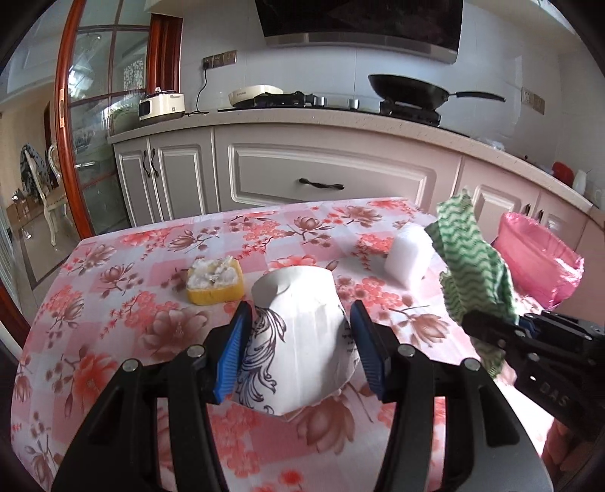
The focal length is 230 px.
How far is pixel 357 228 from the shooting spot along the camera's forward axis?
409 mm

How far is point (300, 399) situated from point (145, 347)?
19.6 cm

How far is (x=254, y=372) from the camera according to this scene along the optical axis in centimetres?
8.2

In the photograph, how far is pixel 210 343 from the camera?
0.261 ft

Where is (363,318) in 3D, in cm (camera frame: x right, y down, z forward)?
(2.8, 3.1, 9.9)

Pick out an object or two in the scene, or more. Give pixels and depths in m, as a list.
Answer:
- black wok (410, 90): 0.552 m

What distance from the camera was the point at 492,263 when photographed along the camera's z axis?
0.379ft

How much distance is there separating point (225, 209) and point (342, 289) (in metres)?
0.654

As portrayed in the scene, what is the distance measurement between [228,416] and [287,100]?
34.50 inches

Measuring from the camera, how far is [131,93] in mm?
940

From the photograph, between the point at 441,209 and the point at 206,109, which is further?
the point at 206,109

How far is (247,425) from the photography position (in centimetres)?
14.0

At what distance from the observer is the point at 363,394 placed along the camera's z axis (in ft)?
0.546

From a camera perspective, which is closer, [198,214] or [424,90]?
[424,90]

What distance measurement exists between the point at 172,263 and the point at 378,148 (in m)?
0.522

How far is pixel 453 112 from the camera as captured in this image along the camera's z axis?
787mm

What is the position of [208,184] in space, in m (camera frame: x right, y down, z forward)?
(-0.335, -0.233, 0.776)

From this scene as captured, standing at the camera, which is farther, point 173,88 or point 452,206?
point 173,88
